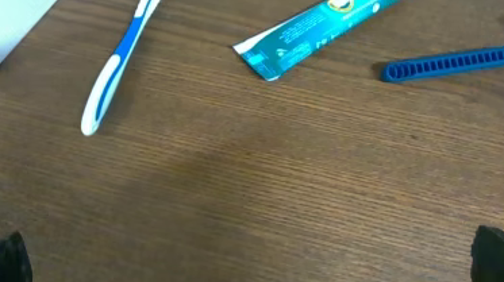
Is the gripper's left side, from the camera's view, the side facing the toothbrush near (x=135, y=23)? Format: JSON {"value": "yes"}
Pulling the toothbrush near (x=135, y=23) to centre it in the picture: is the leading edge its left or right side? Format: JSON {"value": "right"}
